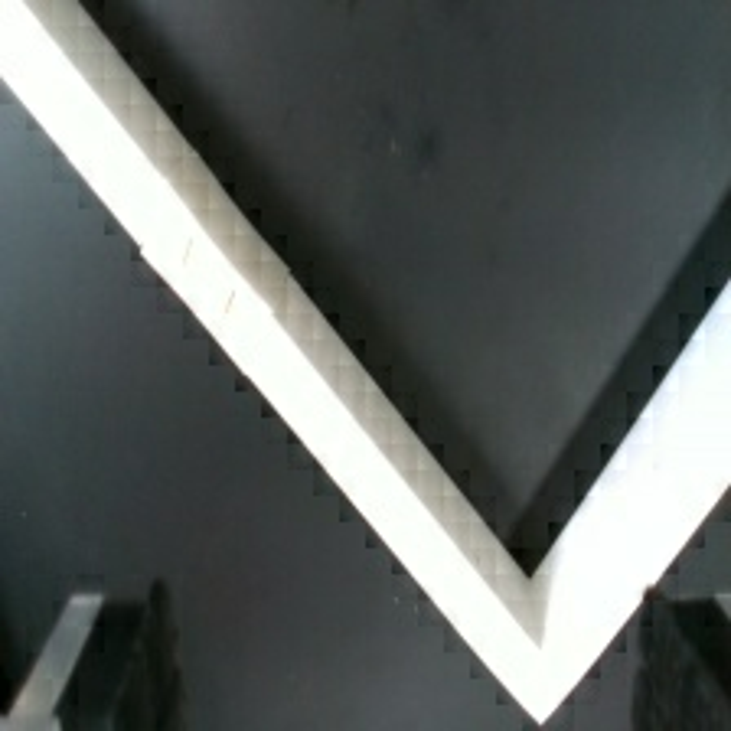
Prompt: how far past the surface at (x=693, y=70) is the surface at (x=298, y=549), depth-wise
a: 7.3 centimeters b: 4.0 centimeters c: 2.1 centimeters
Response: a

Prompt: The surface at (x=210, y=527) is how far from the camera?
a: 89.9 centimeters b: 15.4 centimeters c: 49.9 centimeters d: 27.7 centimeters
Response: d

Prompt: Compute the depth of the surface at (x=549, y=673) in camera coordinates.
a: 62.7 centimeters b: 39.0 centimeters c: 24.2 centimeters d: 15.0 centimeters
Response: c

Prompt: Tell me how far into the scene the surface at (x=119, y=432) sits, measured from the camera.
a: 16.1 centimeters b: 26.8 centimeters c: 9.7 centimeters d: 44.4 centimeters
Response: b

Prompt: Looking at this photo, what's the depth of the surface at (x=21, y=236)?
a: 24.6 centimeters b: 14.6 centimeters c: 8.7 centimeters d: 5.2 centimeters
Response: a

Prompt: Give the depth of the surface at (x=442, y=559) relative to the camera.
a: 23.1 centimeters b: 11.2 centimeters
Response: a

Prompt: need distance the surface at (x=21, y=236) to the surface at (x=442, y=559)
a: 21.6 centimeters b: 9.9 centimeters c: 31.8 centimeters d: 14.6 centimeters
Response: a

